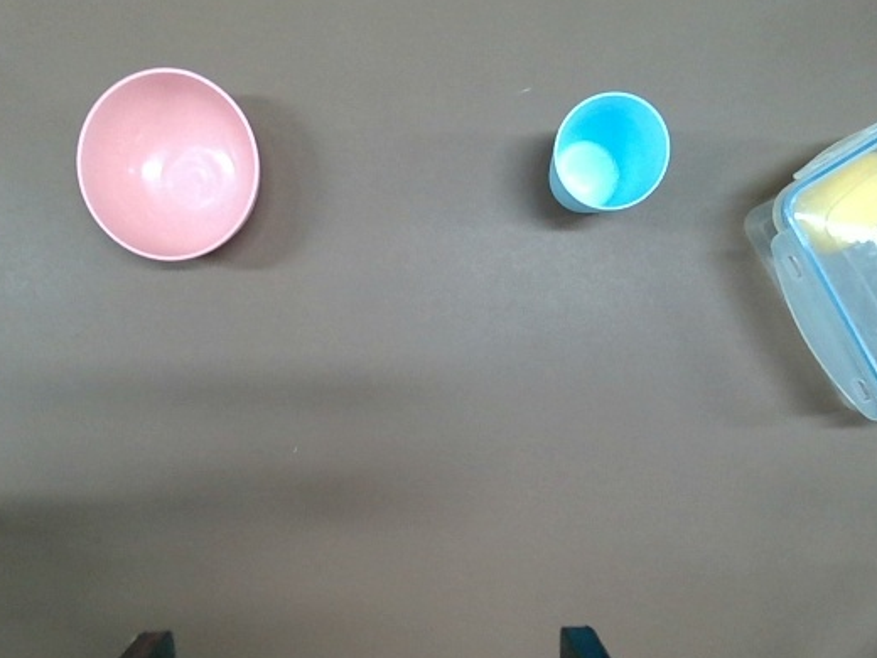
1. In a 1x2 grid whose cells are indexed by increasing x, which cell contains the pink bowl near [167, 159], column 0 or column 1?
column 0
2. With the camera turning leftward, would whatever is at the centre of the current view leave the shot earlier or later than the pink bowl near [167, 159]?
earlier
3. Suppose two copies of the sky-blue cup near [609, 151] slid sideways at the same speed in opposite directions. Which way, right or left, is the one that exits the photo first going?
right
